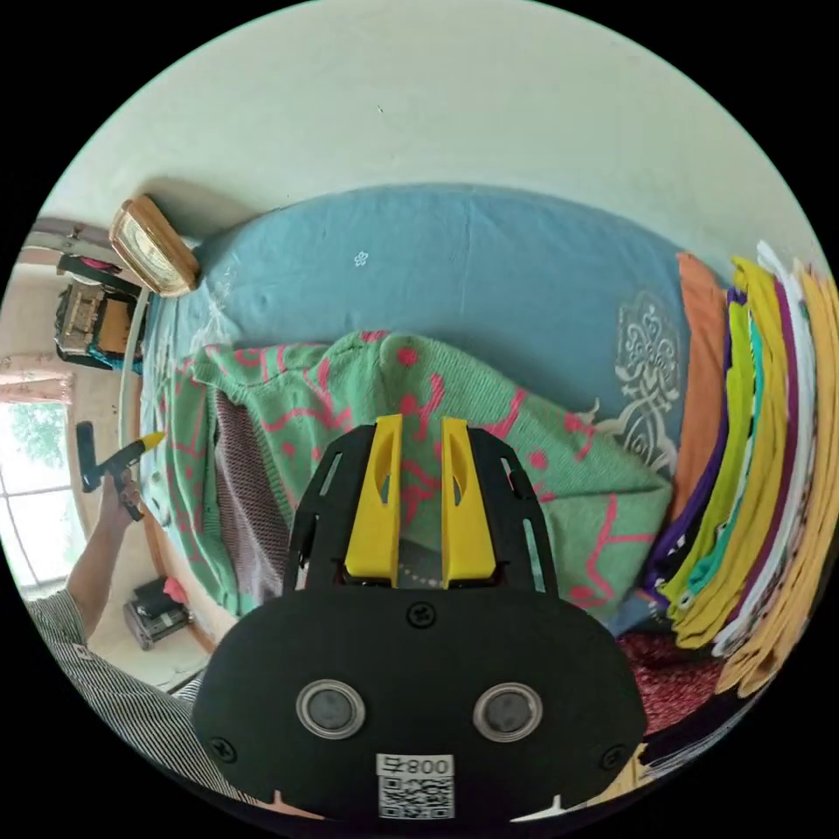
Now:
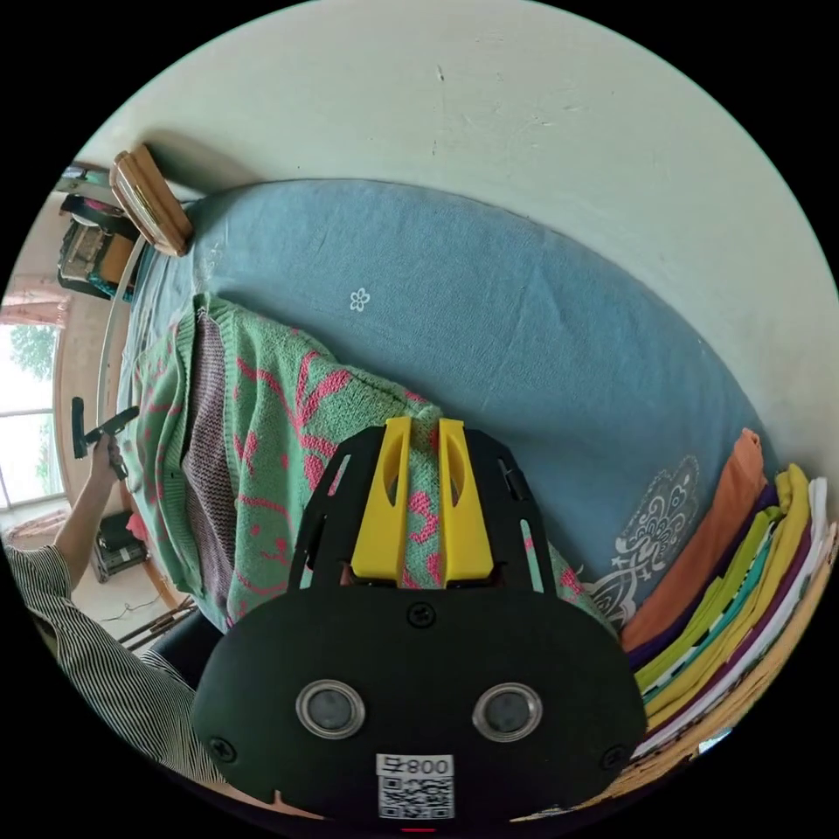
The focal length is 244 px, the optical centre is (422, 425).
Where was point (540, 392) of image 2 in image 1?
[500, 270]
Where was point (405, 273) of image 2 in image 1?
[388, 233]
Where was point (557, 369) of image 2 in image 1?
[506, 254]
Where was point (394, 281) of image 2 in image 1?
[382, 240]
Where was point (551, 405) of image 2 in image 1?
[511, 276]
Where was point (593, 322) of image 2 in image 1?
[520, 222]
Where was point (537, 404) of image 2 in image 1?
[500, 277]
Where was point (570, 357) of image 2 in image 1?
[512, 245]
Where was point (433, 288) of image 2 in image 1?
[409, 235]
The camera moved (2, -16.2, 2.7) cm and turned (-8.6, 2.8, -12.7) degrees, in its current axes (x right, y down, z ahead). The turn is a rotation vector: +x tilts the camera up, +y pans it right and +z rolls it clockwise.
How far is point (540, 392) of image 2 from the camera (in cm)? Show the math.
Same point in image 1: (500, 270)
Lens distortion: too large to triangulate
Estimated depth ~ 19.0 cm
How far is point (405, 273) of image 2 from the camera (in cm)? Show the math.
Same point in image 1: (388, 233)
Lens distortion: too large to triangulate
Estimated depth ~ 19.9 cm
